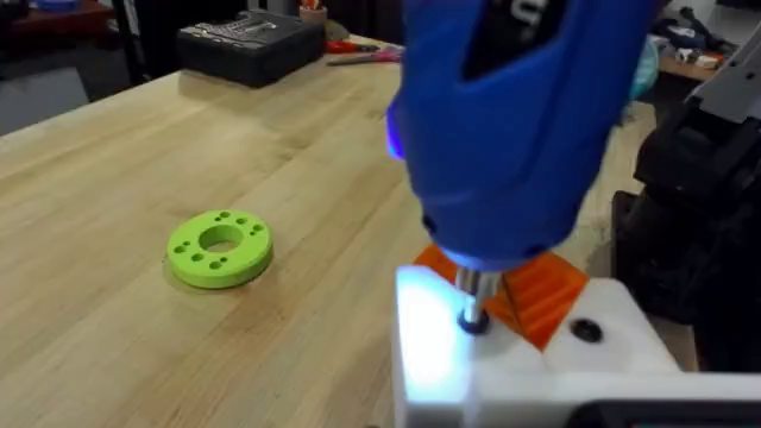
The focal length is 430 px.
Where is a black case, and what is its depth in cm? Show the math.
Position in the image: (246, 51)
Endpoints: (178, 32), (316, 60)
Size in the image = sqrt((316 - 178)^2 + (60 - 32)^2) = 141 px
Real size: about 23.7 cm
Distance from the camera = focal length * real size / size in the image = 430 * 23.7 / 141 = 72.3 cm
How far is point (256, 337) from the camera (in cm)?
33.4
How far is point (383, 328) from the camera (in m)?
0.352
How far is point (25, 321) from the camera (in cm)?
32.5
